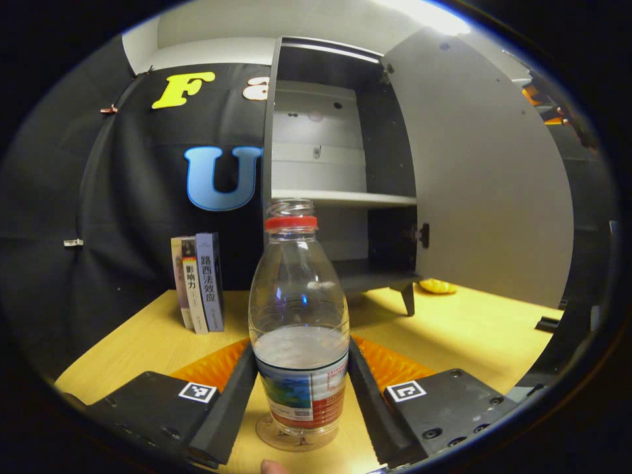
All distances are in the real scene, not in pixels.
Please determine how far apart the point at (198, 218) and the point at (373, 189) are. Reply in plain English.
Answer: The Euclidean distance from the point at (198, 218) to the point at (373, 189) measures 658 mm.
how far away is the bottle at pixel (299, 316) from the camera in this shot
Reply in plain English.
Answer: The range from the camera to the bottle at pixel (299, 316) is 93 mm.
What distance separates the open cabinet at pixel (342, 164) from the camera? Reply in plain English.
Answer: Along the camera's viewing axis, the open cabinet at pixel (342, 164) is 718 mm out.
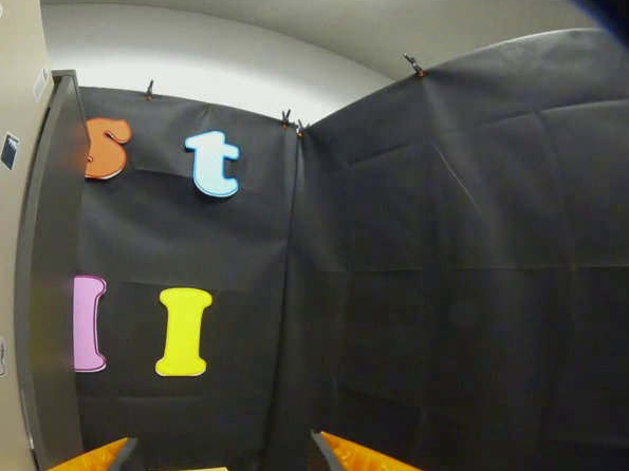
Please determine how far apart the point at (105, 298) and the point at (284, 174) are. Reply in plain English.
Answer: The Euclidean distance from the point at (105, 298) to the point at (284, 174) measures 767 mm.
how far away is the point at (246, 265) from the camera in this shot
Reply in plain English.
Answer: The range from the camera to the point at (246, 265) is 1039 mm.
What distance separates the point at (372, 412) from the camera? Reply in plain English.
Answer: Along the camera's viewing axis, the point at (372, 412) is 683 mm out.
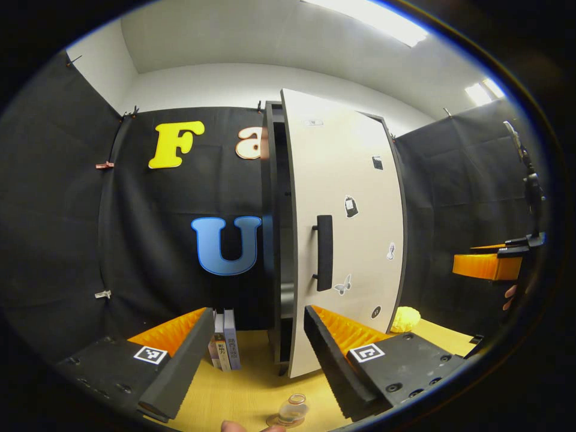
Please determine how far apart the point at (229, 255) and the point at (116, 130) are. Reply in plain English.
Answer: The Euclidean distance from the point at (229, 255) to the point at (116, 130) measures 1034 mm.
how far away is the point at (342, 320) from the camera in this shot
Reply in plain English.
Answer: The range from the camera to the point at (342, 320) is 119 mm.
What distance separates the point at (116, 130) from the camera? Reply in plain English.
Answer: Along the camera's viewing axis, the point at (116, 130) is 636 mm out.
